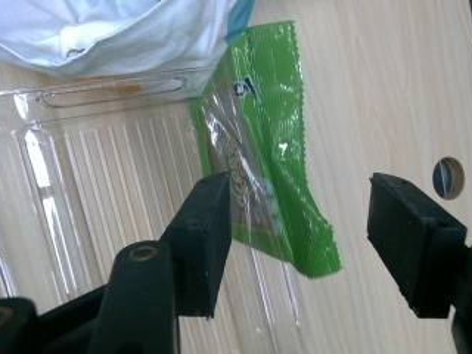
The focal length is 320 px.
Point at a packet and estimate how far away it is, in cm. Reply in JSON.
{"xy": [263, 161], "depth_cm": 14.7}
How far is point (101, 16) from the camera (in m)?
0.236
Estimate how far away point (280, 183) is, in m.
0.146
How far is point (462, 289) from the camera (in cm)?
6.9
